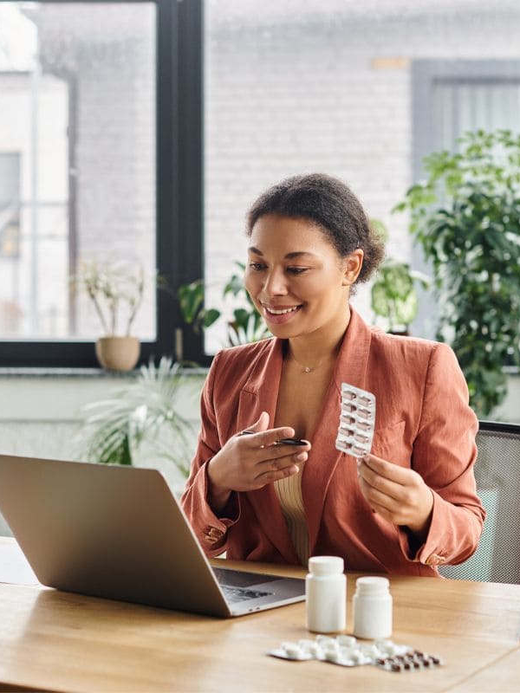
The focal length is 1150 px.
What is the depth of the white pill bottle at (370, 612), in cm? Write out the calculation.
Edge pixels: (373, 576), (373, 640)
True span ≈ 7.6 cm
Apparent span = 640 − 576 = 64 px
Depth = focal length × true span / apparent span = 1150 × 7.6 / 64 = 136.6 cm
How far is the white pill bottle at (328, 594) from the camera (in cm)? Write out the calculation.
Edge pixels: (326, 556), (325, 634)
True span ≈ 9.6 cm
Apparent span = √((326 − 325)² + (634 − 556)²) = 78 px
Depth = focal length × true span / apparent span = 1150 × 9.6 / 78 = 141.5 cm
